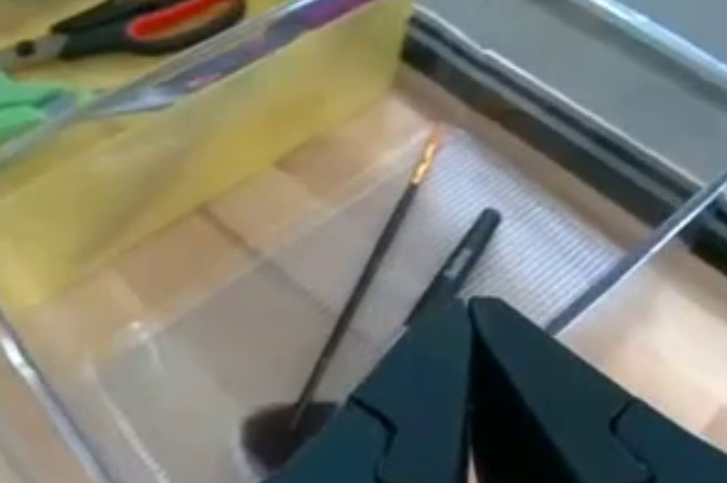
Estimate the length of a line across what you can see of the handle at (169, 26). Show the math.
True size ≈ 9.2 cm
Opposite edges: (78, 58), (244, 1)
Apparent size = √((244 - 78)² + (58 - 1)²) = 176 px
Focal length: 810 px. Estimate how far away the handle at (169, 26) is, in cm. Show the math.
Depth = focal length × true size / apparent size = 810 × 9.2 / 176 = 42.3 cm
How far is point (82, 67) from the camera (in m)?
0.413
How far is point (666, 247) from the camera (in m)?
0.357
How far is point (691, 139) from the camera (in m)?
0.327
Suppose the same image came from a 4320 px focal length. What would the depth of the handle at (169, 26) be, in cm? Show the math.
Depth = focal length × true size / apparent size = 4320 × 9.2 / 176 = 225.8 cm
